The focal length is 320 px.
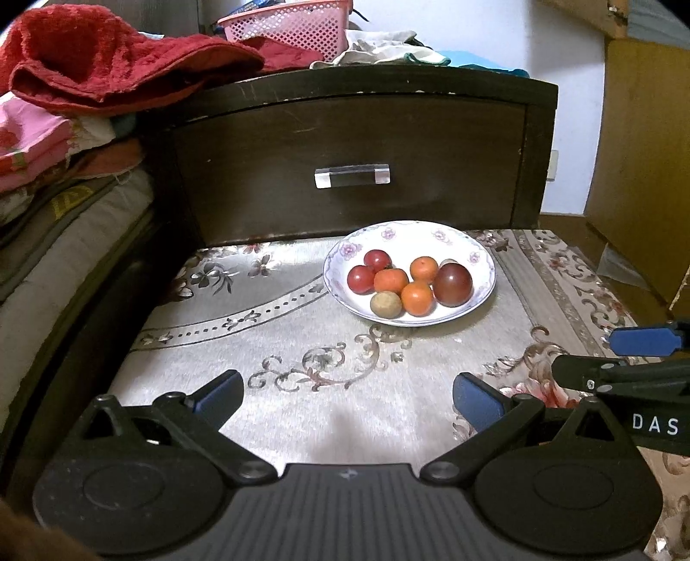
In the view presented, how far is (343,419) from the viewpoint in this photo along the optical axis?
23.5 cm

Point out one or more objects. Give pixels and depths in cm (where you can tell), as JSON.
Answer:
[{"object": "clear handle", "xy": [352, 175]}, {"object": "white floral plate", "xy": [476, 250], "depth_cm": 33.7}, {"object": "pink basket", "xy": [289, 26], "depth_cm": 40.0}, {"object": "large dark red tomato", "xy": [453, 278], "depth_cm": 28.7}]

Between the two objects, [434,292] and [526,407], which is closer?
[526,407]

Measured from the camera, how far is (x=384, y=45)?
0.351 meters

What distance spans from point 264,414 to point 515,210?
0.402 m

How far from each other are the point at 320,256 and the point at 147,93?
294 millimetres

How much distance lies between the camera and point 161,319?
335 mm

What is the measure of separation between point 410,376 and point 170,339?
25.0cm

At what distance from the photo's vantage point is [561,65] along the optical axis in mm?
515

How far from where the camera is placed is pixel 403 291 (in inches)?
11.62

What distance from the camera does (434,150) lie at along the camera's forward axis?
0.349 m

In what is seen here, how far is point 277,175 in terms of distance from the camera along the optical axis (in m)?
0.373

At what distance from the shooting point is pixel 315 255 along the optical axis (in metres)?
0.403

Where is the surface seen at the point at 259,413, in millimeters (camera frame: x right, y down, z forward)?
(-70, 93, 241)

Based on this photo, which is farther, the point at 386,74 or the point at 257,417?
the point at 386,74

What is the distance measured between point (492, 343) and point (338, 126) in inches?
11.28

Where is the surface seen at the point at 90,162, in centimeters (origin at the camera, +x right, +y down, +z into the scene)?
(-29.7, -15.7, 25.8)

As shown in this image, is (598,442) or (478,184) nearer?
(598,442)
